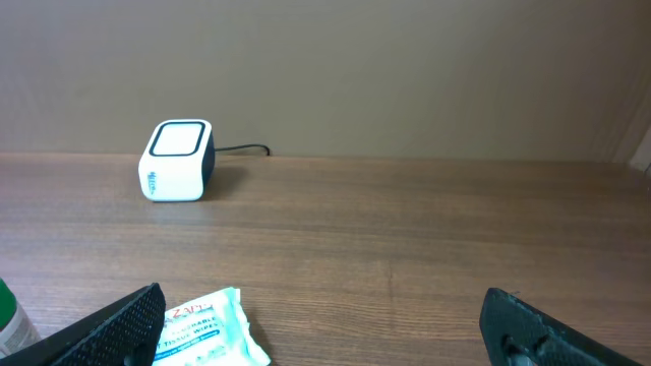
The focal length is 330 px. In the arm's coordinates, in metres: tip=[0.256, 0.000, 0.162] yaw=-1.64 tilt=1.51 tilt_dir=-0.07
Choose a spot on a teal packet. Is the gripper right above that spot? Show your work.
Teal packet: pixel (206, 340)
Going straight down, the gripper lands: below the picture
Gap right in the picture ≈ -0.086 m
Gap up in the picture ≈ 0.094 m
Picture right, in the arm's axes = (cos(yaw), sin(yaw)) = (cos(-1.64), sin(-1.64)) = (-0.069, -0.998)
Picture up, in the arm's axes = (-sin(yaw), cos(yaw)) = (0.998, -0.069)
Move = gap right · picture right + gap up · picture up = -0.086 · (-0.069, -0.998) + 0.094 · (0.998, -0.069) = (0.100, 0.079) m
Goal = tip + move = (0.256, 0.000) + (0.100, 0.079) = (0.356, 0.079) m
Distance to move = √(0.100² + 0.079²) = 0.127 m
Lined up (within 0.02 m)? 0.127 ≥ 0.02, so no
